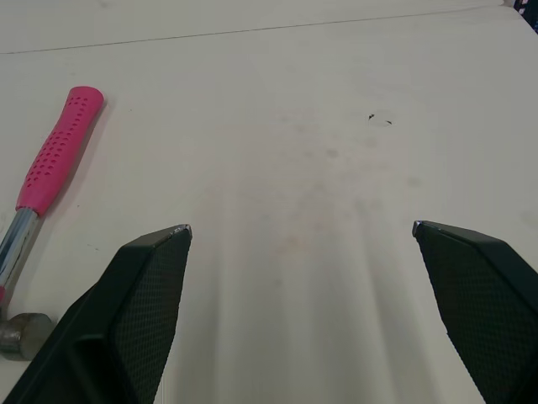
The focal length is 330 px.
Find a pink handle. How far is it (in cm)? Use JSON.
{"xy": [47, 174], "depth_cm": 19.2}
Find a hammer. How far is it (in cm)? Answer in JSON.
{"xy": [23, 332], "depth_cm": 13.9}
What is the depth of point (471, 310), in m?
0.074
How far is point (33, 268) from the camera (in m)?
0.169
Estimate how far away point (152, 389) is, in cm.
7.0
